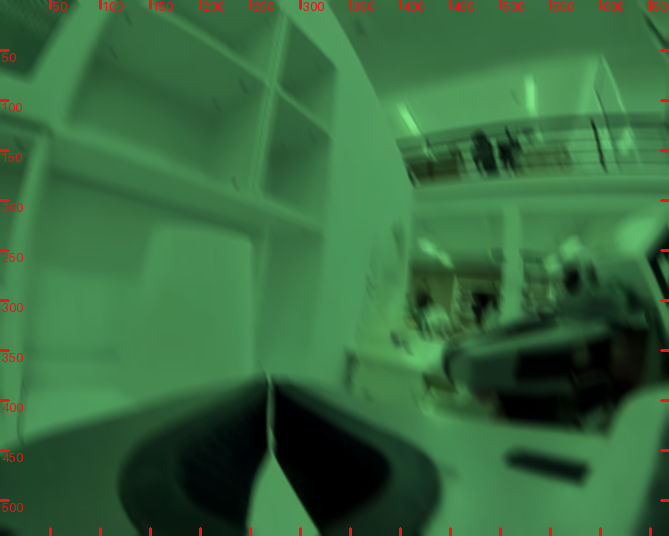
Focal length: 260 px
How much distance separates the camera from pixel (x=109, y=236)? roughly 18.7 inches
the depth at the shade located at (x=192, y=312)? roughly 8.4 inches
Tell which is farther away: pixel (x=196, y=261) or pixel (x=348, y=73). pixel (x=348, y=73)
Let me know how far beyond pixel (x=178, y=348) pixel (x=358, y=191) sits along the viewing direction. roughly 50.5 inches
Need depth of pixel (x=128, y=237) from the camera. roughly 20.4 inches
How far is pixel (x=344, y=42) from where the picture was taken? roughly 53.7 inches
